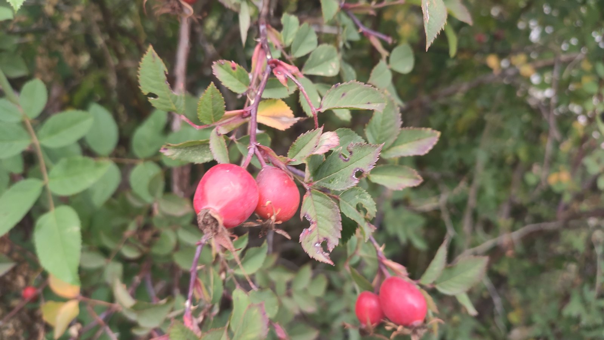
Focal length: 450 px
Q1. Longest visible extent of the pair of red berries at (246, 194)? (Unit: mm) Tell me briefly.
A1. Roughly 30 mm.

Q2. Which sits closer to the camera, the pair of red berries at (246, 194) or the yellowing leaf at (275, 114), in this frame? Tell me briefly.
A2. That's the pair of red berries.

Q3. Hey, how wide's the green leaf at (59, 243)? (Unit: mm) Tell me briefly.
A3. Roughly 18 mm.

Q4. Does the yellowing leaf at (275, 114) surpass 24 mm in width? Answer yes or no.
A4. No.

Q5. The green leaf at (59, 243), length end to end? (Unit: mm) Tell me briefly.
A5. About 30 mm, I think.

